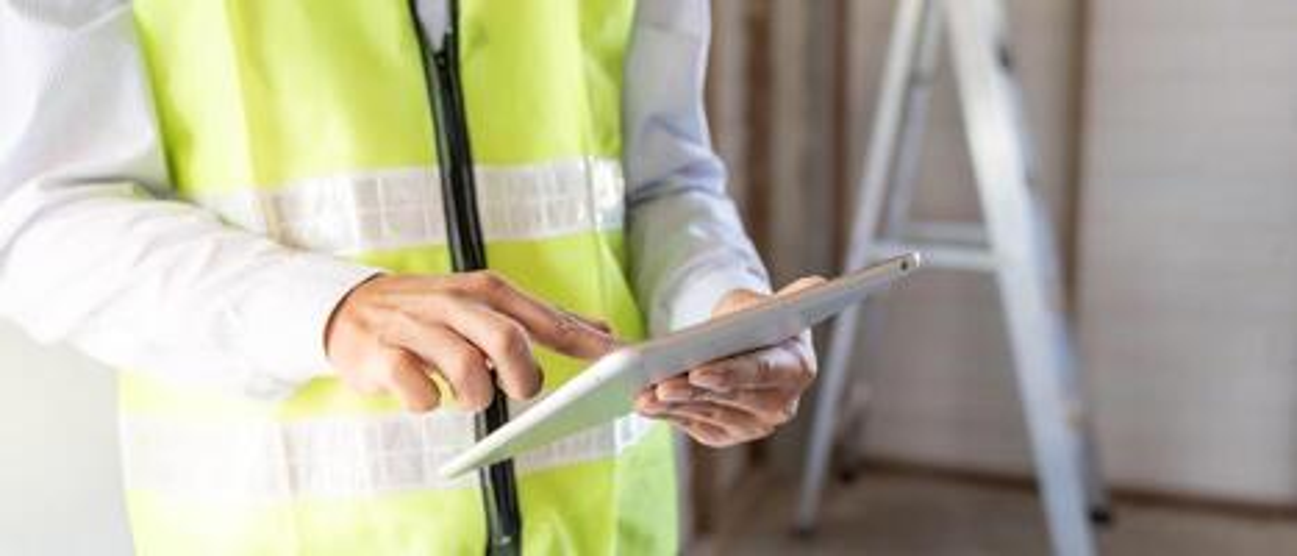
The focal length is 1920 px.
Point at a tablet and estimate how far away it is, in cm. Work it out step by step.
Position in the image: (667, 360)
Edge pixels: (440, 471), (917, 254)
Span in the image = √((917 − 440)² + (471 − 254)²) = 524 px
True span ≈ 23.5 cm
Depth = focal length × true span ÷ span in the image = 1920 × 23.5 ÷ 524 = 86.1 cm
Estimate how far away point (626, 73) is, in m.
1.221
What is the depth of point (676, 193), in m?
1.271
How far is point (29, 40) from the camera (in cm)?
95.3
